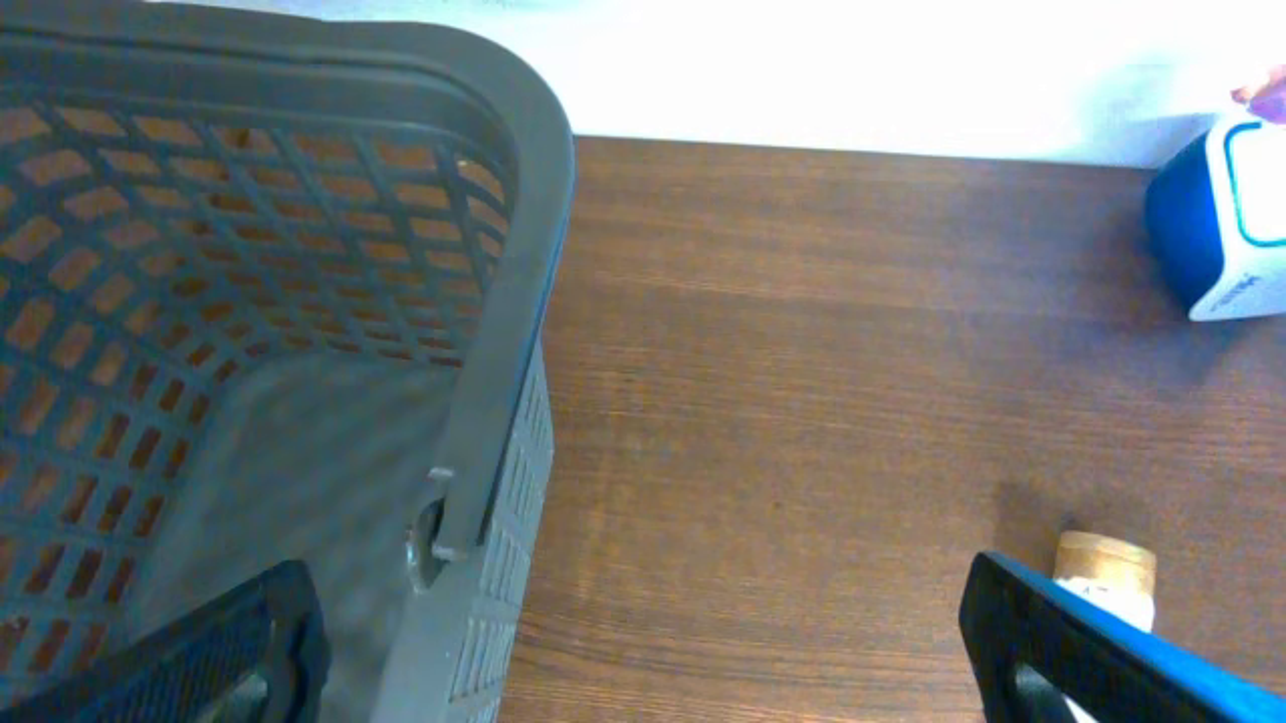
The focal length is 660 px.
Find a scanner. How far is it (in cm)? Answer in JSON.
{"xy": [1226, 229], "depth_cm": 43.3}
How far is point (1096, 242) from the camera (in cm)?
51.2
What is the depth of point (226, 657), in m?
0.078
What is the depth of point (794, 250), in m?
0.518
